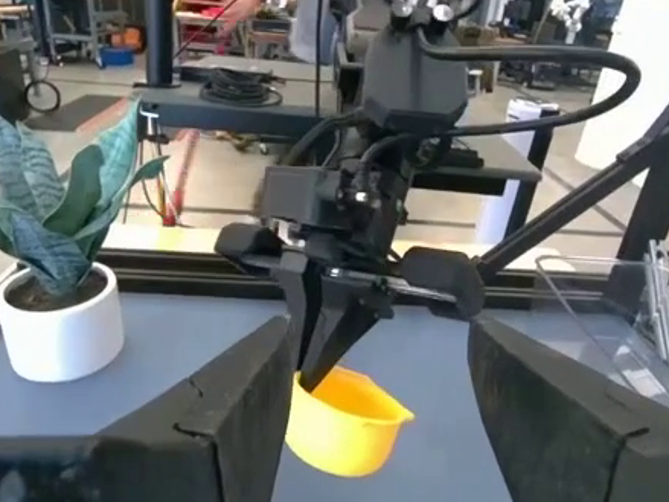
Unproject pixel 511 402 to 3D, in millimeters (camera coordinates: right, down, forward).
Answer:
(30, 26, 84)

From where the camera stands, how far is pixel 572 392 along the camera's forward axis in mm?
69

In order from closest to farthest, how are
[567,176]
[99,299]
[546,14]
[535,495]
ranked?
[535,495] → [99,299] → [567,176] → [546,14]

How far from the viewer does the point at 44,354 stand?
16.32 inches

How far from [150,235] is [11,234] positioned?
0.291 m

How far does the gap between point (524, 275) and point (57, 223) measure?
20.83 inches

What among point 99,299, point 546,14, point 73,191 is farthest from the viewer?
point 546,14

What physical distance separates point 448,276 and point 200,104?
70.9cm

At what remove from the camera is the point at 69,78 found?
4.843m

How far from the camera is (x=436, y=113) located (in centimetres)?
27.0

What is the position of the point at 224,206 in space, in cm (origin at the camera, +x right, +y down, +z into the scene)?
(-60.3, -24.2, 271.5)

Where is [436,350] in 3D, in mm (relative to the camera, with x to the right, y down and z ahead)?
(106, 103, 513)

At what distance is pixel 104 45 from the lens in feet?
16.148

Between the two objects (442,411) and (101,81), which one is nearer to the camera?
(442,411)

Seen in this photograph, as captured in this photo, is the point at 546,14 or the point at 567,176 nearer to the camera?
the point at 567,176

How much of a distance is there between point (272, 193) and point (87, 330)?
0.796ft

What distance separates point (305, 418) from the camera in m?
0.268

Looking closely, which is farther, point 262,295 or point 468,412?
point 262,295

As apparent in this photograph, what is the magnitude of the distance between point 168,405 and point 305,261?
25.0cm

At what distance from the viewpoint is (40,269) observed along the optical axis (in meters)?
0.409

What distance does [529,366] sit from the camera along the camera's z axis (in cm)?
7.9

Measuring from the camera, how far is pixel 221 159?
340.7 centimetres

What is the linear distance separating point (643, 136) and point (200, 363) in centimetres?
52.3
